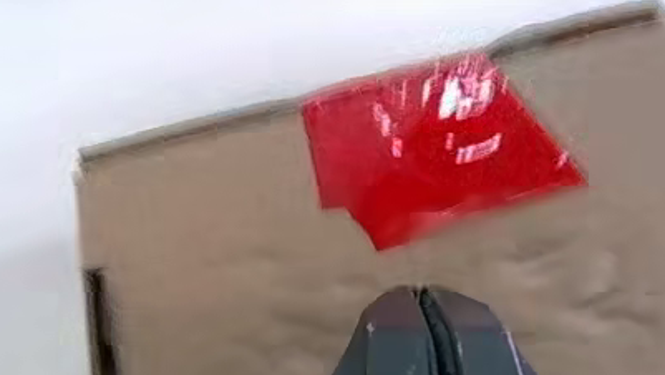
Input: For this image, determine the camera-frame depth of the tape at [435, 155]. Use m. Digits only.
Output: 0.127
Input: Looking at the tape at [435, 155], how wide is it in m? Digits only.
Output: 0.047
